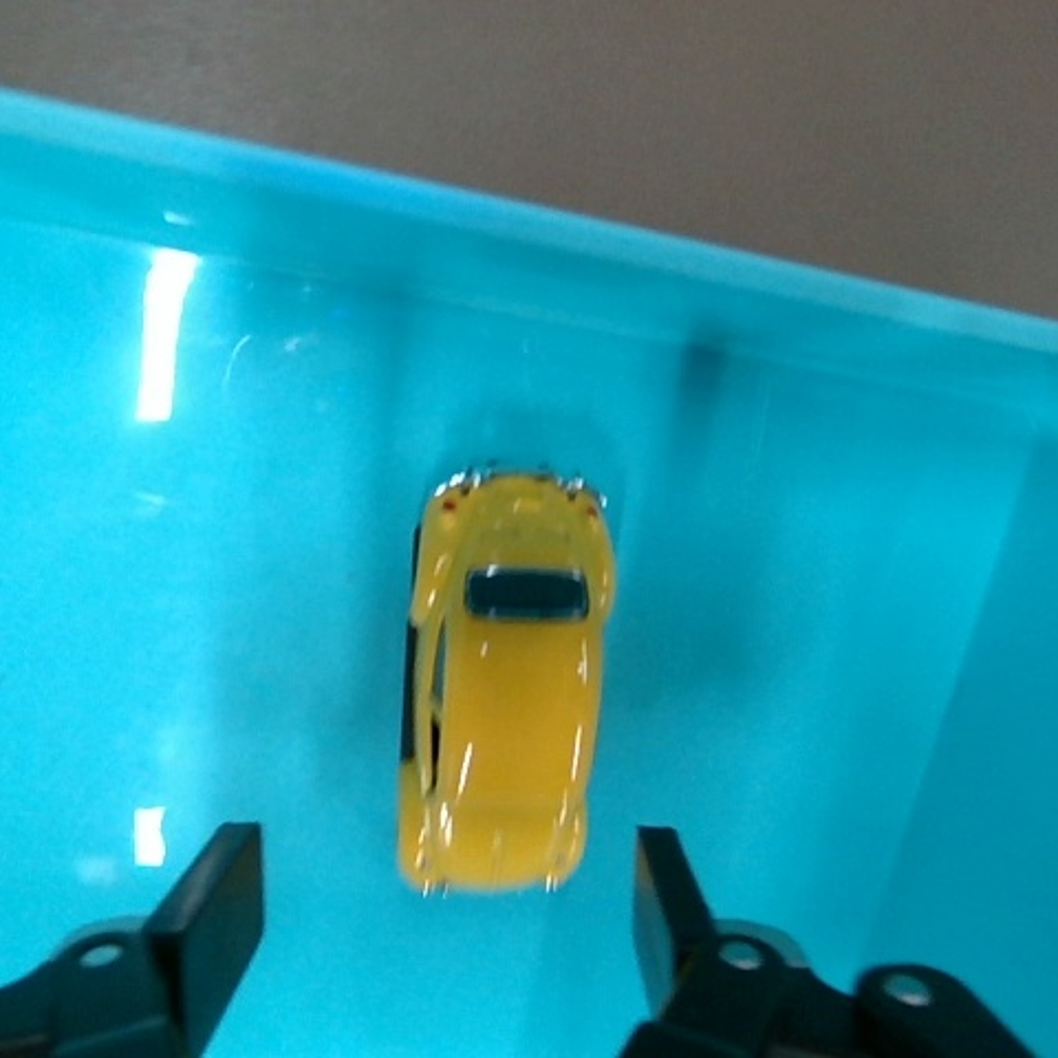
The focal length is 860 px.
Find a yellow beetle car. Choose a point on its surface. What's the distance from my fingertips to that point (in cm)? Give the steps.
Where the fingertips would meet: pixel (449, 861), depth ≈ 16.4 cm
Yellow beetle car: pixel (501, 686), depth ≈ 17.4 cm
Ahead = object depth − fingertip depth = 17.4 − 16.4 = 1.0 cm
Right of the fingertips ≈ 1.0 cm
Down from the fingertips ≈ -3.2 cm
Total distance = √(ahead² + right² + down²) = √(1.0² + 1.0² + (-3.2)²) = 3.5 cm
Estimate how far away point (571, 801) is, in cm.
18.3
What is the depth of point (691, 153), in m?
0.18
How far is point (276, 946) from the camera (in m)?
0.23
